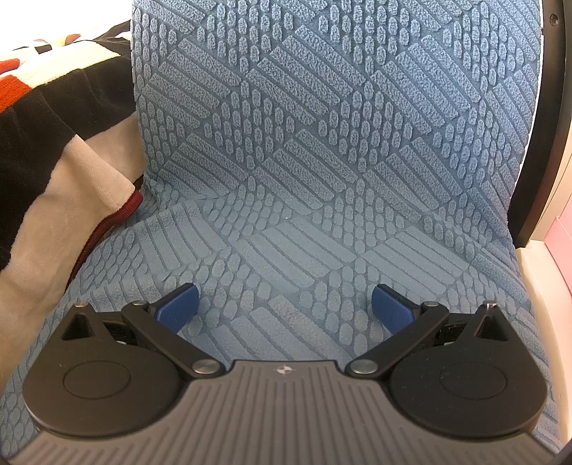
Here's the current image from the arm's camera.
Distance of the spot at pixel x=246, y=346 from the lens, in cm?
The camera is 13.7 cm from the spot at pixel x=246, y=346.
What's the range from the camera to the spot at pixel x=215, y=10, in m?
Looks like 0.127 m.
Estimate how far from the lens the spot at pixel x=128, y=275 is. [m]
About 0.162 m.
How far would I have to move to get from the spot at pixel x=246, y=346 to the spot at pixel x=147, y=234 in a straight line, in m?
About 0.118 m apart.
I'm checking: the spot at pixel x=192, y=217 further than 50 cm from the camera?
No
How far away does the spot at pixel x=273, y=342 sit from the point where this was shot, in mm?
Depth: 140 mm.
